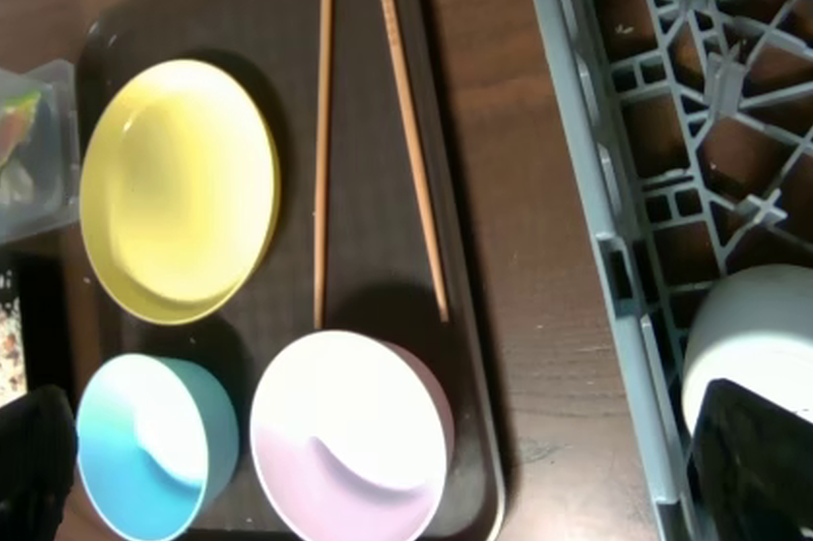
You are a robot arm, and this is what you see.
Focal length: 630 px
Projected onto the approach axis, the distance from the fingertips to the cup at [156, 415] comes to 27.5 cm.
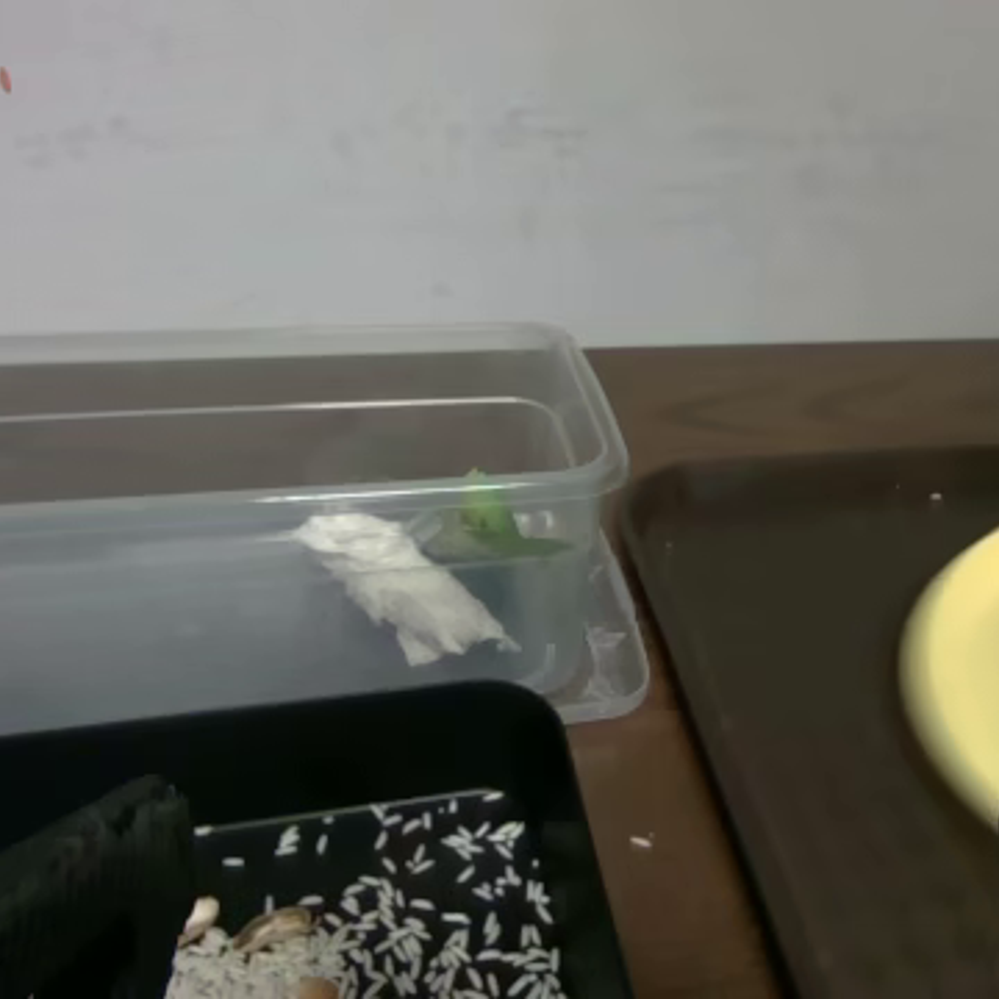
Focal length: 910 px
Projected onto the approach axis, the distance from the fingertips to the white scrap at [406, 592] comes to 17.9 cm.
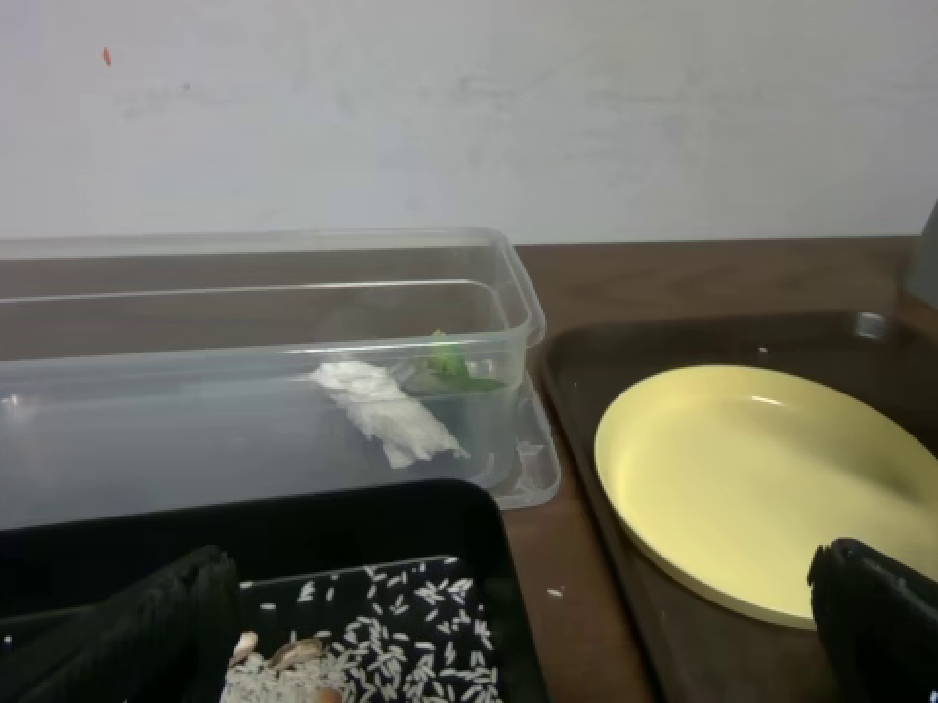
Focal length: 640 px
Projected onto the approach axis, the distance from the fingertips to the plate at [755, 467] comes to 22.2 cm.
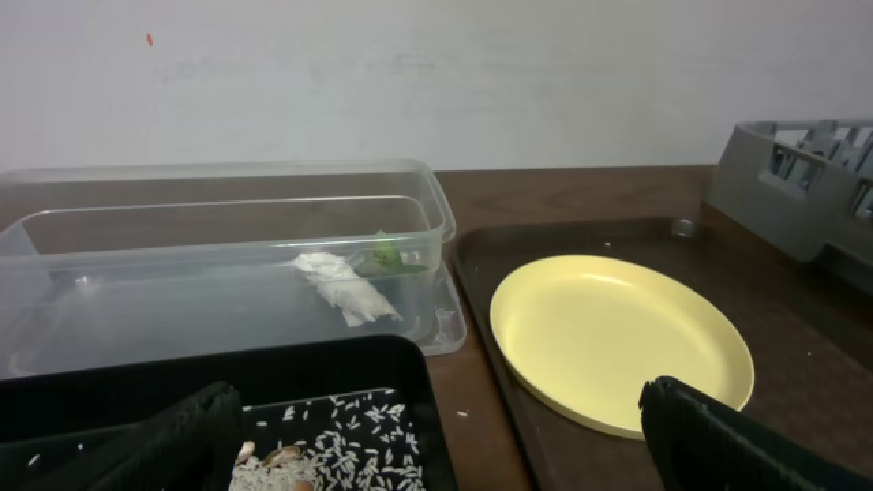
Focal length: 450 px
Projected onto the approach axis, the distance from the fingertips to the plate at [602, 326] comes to 22.2 cm.
